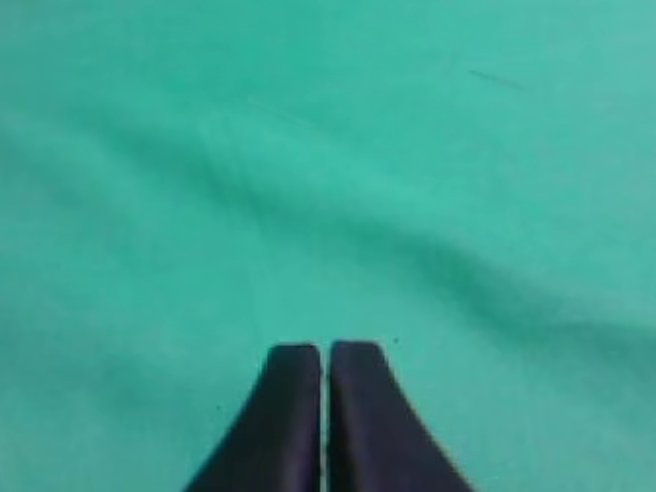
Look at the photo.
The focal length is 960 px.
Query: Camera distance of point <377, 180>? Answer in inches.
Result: 12.8 in
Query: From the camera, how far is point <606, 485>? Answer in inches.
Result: 9.9 in
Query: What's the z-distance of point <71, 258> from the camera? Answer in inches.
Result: 13.3 in
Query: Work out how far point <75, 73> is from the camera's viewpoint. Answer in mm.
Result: 407 mm
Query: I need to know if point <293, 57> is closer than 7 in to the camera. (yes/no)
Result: No
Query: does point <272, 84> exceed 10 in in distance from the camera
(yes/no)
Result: Yes
